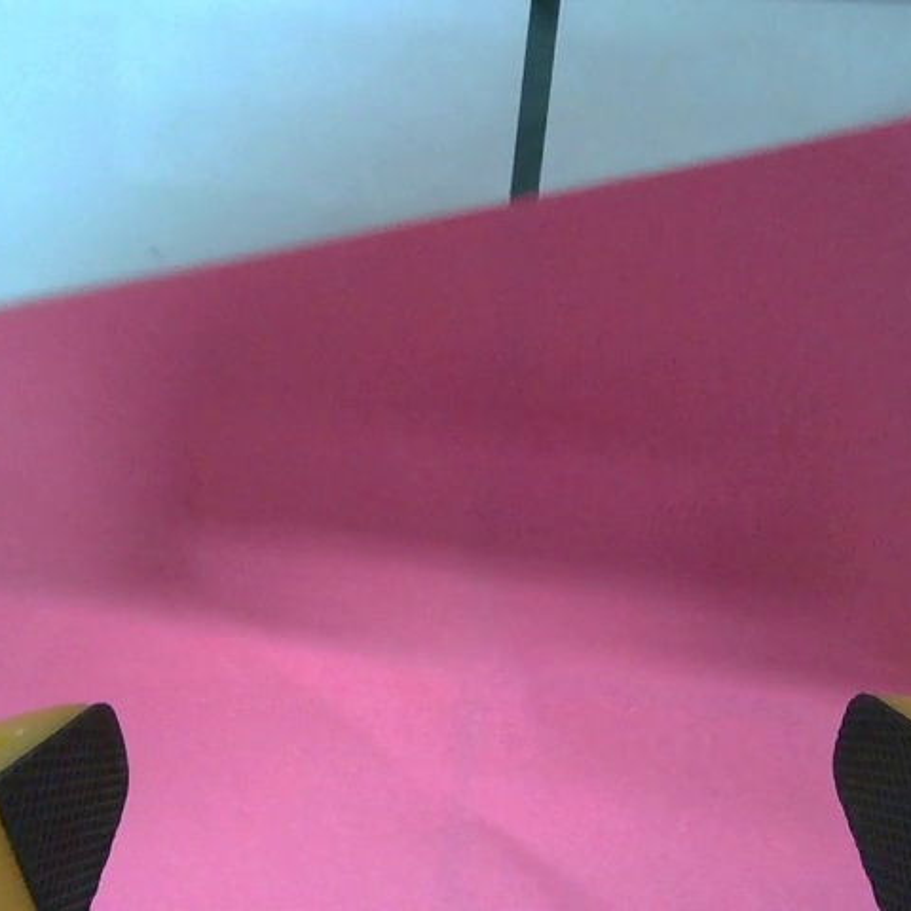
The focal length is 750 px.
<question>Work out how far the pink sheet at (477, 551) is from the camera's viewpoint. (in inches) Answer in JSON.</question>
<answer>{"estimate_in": 4.5}</answer>
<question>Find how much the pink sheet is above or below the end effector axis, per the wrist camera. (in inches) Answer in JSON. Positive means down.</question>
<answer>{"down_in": -0.4}</answer>
